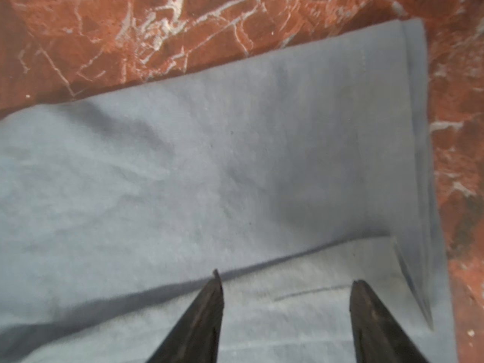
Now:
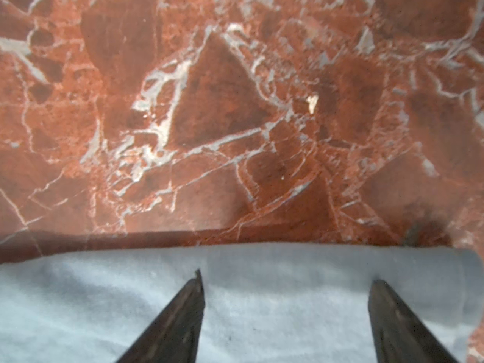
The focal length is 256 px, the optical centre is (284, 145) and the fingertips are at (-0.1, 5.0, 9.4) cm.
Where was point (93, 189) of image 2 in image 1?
[124, 60]
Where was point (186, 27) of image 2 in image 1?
out of view
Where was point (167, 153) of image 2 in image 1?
[180, 23]
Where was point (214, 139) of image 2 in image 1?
[217, 6]
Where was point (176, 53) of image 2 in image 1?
out of view
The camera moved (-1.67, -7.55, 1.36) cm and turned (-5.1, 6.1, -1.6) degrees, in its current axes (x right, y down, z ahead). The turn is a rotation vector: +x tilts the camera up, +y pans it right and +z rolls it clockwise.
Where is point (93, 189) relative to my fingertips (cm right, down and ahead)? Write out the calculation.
Match in image 1: (124, 60)
Lens distortion: small
With the camera's turn undone = (124, 60) rotated by (5.1, -6.1, 1.6) degrees = (79, 20)
Parallax in y = 20 − 189 = -169 px
Pixels from centre = 20 − 145 = -125 px
Depth = (focal length × move down − pixels from centre × move ahead) / parallax = (256 × (-7.55) − (-125) × 1.36) / (-169) = (-1932.8 − (-170)) / (-169) = -1762.8 / (-169) = 10.4 cm
Right of the camera = (x − centre x) × depth / focal length = (93 − 284) × 10.4 / 256 = -7.8 cm
Down from the camera = (y − centre y) × depth / focal length = (189 − 145) × 10.4 / 256 = 1.8 cm
From the fingertips = (right, down, depth) − fingertips = (-7.8, 1.8, 10.4) − (-0.1, 5.0, 9.4) = (-7.7, -3.2, 1.0) cm
Between the fingers? no
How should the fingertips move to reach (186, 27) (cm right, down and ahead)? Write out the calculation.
Match in image 1: out of view, so can't triangulate
Estimated depth ≈ 10.0 cm
Right of the camera ≈ -3.8 cm
Down from the camera ≈ -4.3 cm
From the fingertips = (right, down, depth) − fingertips = (-3.8, -4.3, 10.0) − (-0.1, 5.0, 9.4) = (-3.7, -9.3, 0.6) cm
Between the fingers? no
